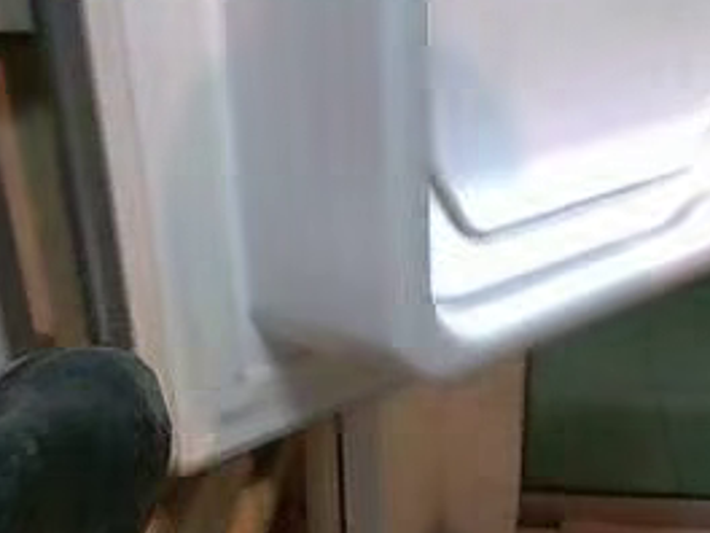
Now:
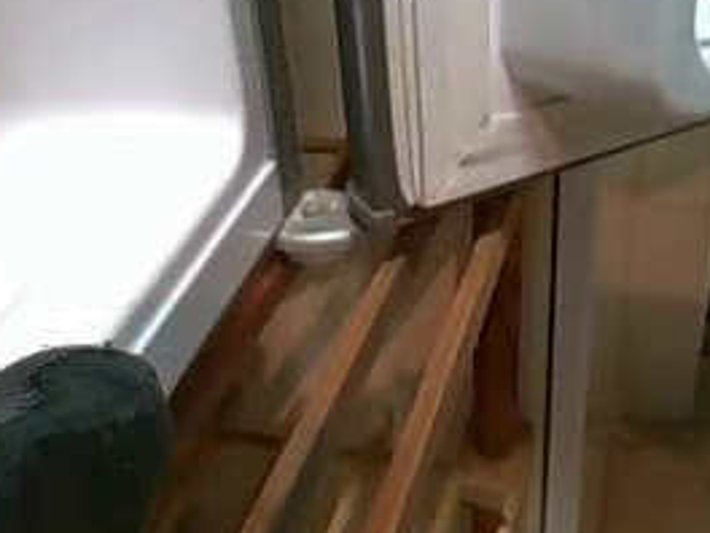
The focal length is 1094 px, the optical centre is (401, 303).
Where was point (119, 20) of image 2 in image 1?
out of view
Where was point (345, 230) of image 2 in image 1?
hidden
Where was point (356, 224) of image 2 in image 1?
hidden
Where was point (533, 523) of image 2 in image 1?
out of view
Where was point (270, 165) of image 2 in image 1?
hidden
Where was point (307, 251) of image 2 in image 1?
hidden
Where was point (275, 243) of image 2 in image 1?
hidden
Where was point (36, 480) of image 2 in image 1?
on the gripper
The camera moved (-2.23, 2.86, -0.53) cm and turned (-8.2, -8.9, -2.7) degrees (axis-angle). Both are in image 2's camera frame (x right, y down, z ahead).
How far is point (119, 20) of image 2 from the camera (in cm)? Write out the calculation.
Match in image 1: out of view, so can't triangulate
Depth by eye ≈ 31.7 cm
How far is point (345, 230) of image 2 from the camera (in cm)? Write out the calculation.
Match in image 1: hidden, so can't triangulate
Depth by eye ≈ 35.7 cm
